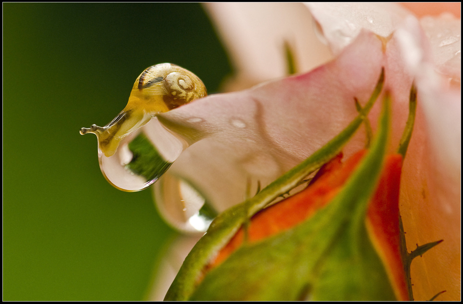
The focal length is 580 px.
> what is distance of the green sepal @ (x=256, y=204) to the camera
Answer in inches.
1.7 in.
